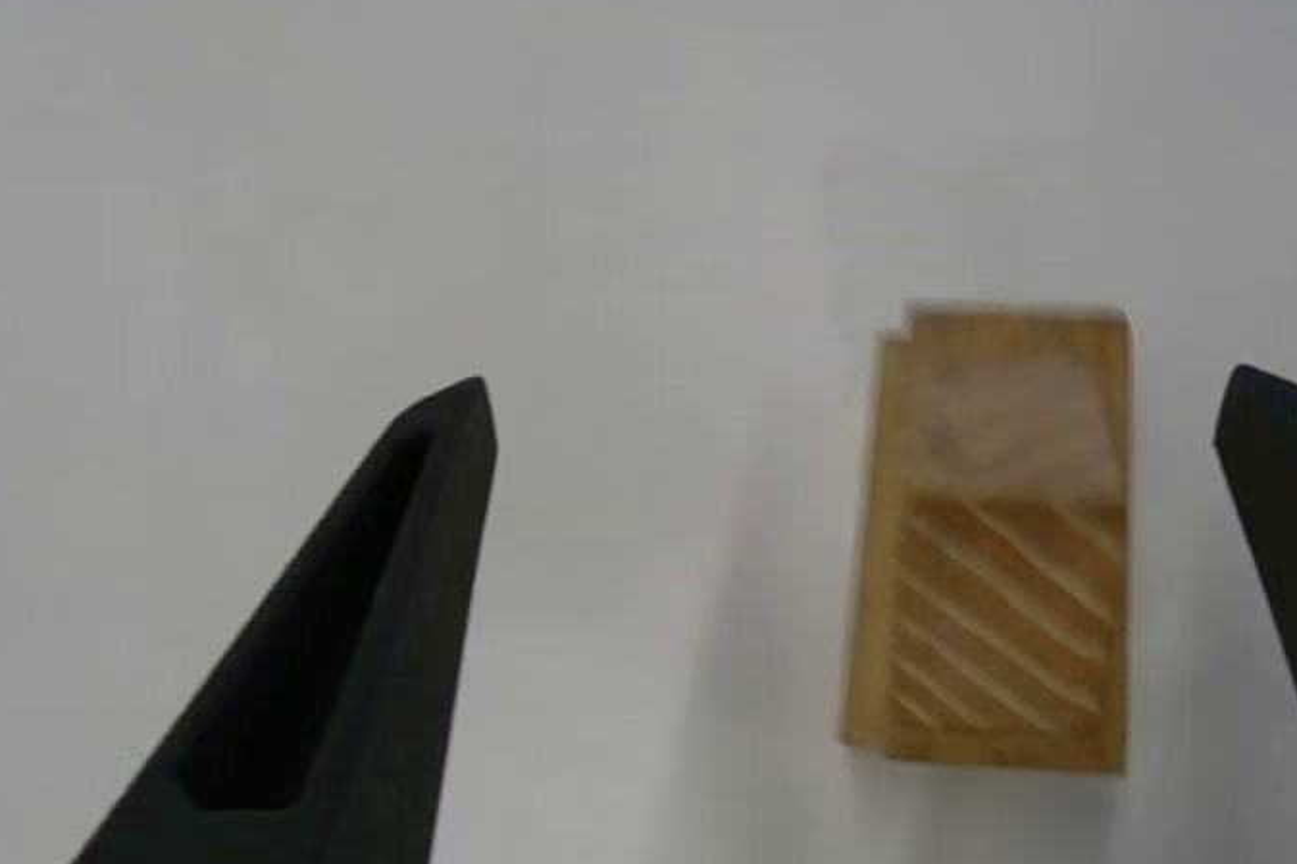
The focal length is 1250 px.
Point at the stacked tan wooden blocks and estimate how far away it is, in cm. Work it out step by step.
Location: (1003, 537)
Edge pixels: (982, 766), (1009, 308)
Apparent size = sqrt((1009 - 982)^2 + (766 - 308)^2) = 459 px
Actual size ≈ 6.0 cm
Depth = focal length * actual size / apparent size = 1250 * 6.0 / 459 = 16.3 cm
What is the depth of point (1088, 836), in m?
0.19
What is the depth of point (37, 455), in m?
0.22
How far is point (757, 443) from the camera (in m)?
0.20
